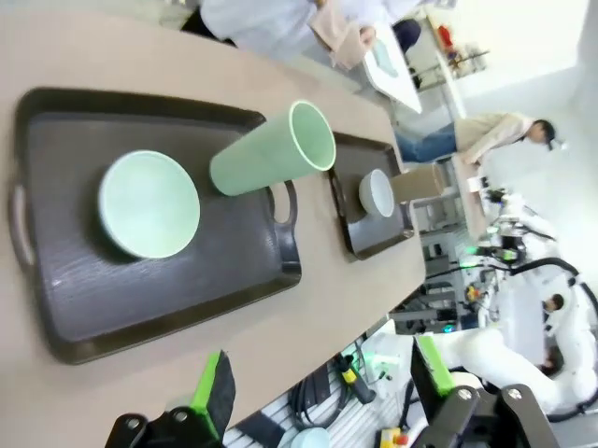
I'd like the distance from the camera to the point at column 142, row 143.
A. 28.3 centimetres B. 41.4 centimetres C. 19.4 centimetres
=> B. 41.4 centimetres
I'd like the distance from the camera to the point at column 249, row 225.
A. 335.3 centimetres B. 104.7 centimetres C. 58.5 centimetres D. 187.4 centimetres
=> C. 58.5 centimetres
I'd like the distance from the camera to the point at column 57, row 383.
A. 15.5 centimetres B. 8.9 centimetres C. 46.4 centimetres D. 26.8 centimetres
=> D. 26.8 centimetres
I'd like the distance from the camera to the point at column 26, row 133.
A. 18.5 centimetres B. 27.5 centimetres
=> B. 27.5 centimetres
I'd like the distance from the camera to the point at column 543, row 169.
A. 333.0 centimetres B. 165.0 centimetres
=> A. 333.0 centimetres
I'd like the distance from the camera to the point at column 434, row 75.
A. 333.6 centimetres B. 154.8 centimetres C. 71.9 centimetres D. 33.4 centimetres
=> A. 333.6 centimetres
